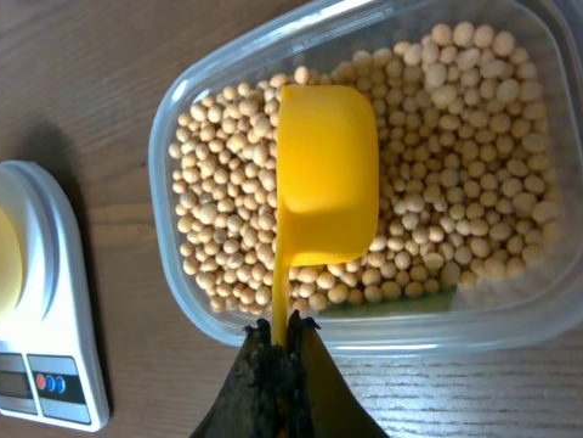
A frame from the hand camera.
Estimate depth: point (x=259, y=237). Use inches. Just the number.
6.2
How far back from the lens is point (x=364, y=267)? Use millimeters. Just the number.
150
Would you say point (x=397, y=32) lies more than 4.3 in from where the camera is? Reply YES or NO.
YES
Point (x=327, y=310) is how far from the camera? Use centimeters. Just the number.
14.9
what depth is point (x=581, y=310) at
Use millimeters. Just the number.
105
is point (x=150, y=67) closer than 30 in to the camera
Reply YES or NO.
YES
